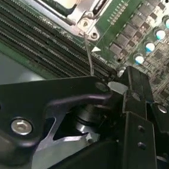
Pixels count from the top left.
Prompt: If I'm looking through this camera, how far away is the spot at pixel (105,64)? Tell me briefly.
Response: Somewhere near 22.4 centimetres.

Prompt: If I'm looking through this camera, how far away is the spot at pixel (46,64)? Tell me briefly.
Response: Somewhere near 23.1 centimetres.

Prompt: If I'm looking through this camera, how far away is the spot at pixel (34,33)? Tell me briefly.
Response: Somewhere near 21.7 centimetres.

